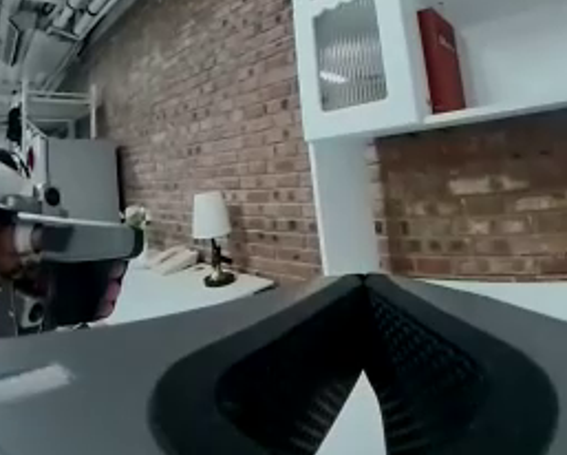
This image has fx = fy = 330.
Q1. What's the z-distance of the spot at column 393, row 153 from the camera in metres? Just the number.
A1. 0.962

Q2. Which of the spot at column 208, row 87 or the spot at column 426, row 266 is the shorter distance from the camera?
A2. spot at column 426, row 266

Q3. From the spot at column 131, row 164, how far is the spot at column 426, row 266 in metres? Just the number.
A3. 2.146

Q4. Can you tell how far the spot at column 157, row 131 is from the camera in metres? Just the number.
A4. 2.030

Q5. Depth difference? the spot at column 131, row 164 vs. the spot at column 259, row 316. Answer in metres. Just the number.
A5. 2.300

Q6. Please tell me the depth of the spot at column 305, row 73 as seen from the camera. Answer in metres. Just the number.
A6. 0.740

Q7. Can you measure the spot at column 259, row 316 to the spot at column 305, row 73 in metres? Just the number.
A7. 0.752

